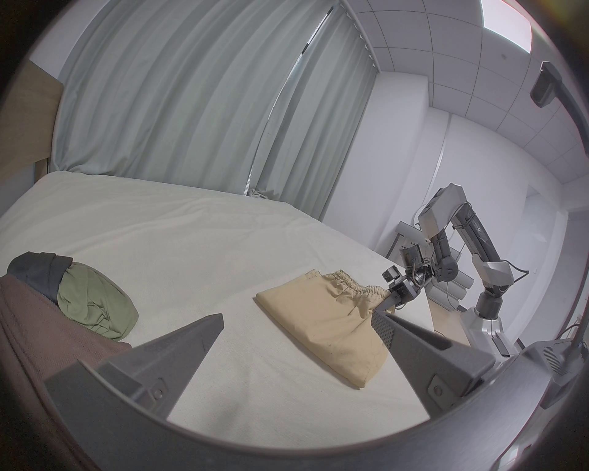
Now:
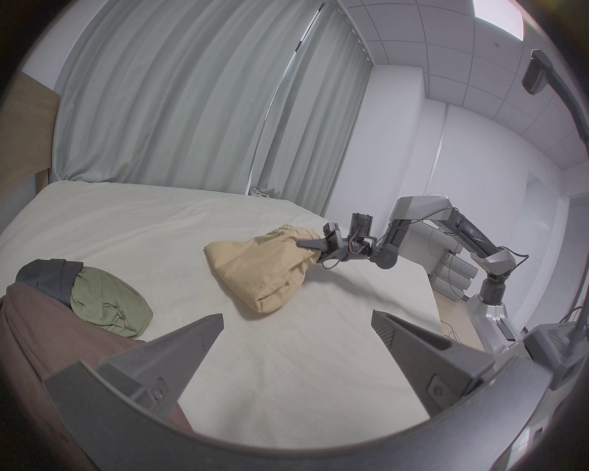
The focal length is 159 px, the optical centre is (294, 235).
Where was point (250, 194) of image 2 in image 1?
[249, 195]
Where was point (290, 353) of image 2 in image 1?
[277, 363]
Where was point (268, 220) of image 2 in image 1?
[264, 222]
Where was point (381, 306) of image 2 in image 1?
hidden
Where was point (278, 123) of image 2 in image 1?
[280, 125]
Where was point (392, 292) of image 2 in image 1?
hidden
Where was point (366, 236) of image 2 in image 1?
moved
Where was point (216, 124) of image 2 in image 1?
[217, 123]
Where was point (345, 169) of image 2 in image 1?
[345, 174]
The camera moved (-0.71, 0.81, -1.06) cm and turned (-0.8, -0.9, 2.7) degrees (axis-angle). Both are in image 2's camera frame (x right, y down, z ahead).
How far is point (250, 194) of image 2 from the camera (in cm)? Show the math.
Same point in image 1: (249, 195)
Lens distortion: small
With the camera's turn undone = (249, 195) rotated by (0.8, 0.9, -2.7) degrees = (250, 195)
Parallax in y = 195 - 194 = 1 px, too small to triangulate
Depth by eye ≈ 139.3 cm
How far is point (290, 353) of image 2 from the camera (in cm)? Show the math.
Same point in image 1: (277, 363)
Lens distortion: too large to triangulate
Depth by eye ≈ 20.8 cm
